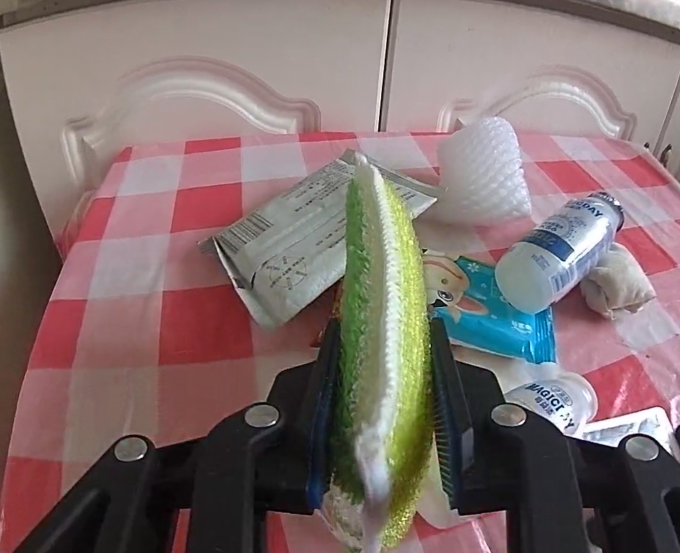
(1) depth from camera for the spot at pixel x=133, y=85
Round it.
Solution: 35 cm
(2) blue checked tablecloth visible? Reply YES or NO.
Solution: NO
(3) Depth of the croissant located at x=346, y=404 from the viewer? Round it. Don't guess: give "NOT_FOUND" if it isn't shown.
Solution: NOT_FOUND
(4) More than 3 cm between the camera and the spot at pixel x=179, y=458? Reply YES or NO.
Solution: YES
